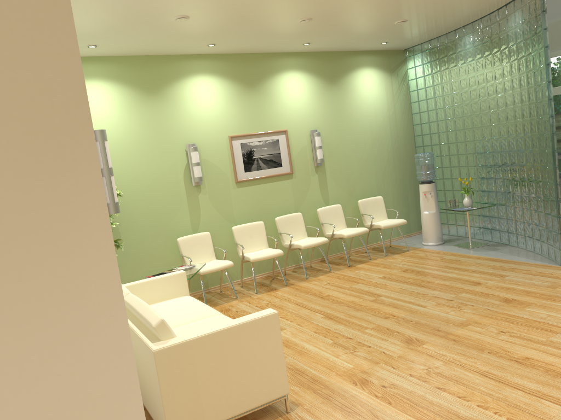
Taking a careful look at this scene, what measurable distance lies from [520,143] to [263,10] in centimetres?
390

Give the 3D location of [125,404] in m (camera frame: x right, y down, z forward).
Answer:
(-0.77, 0.97, 2.42)

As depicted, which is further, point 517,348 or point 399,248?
point 399,248

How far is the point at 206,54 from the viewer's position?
6.87m

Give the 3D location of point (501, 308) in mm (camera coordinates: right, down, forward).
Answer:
(2175, 975, 4792)

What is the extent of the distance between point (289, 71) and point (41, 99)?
5727 mm

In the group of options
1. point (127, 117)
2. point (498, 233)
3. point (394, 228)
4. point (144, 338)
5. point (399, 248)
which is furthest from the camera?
point (394, 228)

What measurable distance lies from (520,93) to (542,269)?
233 cm

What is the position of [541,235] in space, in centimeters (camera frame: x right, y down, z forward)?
(343, 34, 639)

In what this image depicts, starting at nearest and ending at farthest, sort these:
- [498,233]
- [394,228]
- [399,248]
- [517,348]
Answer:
[517,348] → [498,233] → [399,248] → [394,228]

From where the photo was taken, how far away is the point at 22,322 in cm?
218

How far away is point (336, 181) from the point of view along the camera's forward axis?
8042 millimetres

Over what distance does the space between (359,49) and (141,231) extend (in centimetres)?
462

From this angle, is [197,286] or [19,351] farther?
[197,286]

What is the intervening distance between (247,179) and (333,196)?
62.7 inches

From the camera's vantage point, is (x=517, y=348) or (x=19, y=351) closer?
(x=19, y=351)

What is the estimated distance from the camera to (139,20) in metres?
4.97

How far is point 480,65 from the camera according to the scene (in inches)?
284

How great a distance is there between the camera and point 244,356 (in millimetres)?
3207

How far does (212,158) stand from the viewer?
6960mm

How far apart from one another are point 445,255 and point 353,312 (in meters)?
2.57

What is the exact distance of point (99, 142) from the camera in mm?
2715

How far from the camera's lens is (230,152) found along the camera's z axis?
23.3 ft
